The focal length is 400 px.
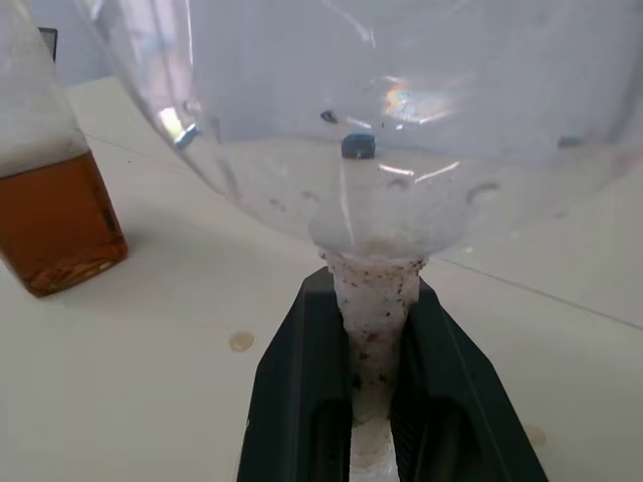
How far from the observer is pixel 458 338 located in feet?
0.219

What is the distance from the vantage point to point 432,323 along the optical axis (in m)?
0.068

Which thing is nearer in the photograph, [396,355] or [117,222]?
[396,355]

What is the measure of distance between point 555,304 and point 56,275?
24.2 centimetres

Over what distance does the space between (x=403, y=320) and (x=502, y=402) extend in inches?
0.75

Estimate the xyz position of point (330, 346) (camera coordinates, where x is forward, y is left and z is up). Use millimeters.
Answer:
(62, -2, -16)

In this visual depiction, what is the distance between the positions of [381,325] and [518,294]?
14.7 centimetres

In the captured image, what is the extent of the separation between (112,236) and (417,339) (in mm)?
194

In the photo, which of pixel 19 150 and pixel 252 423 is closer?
pixel 252 423

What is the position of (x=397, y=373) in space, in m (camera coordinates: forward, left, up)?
(0.069, -0.014, -0.023)

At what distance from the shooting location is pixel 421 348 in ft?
0.206

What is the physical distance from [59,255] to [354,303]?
18.5cm

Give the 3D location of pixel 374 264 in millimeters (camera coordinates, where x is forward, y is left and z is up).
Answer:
(63, -9, -4)

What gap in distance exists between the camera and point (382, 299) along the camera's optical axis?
0.213 feet

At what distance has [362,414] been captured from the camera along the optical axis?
71 millimetres

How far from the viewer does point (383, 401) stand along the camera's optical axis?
71mm

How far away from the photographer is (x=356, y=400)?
0.070m

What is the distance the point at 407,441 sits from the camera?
0.065 m

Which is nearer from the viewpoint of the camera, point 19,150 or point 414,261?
point 414,261

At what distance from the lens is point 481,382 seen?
6.1 cm

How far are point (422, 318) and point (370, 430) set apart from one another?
0.076ft
